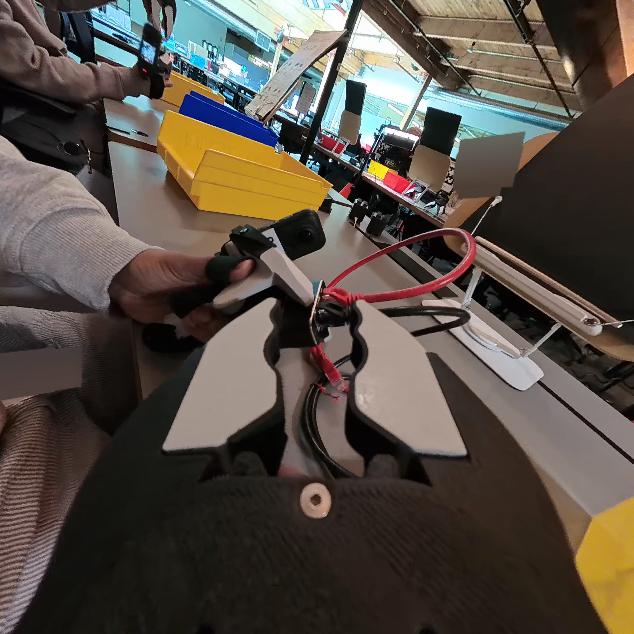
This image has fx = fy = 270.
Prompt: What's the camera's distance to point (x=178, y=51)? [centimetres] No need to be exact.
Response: 446 cm.

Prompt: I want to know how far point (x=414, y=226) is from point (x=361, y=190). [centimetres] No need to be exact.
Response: 67 cm.

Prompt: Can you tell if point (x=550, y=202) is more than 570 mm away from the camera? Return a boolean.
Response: False

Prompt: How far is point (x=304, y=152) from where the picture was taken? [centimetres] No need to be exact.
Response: 162 cm.

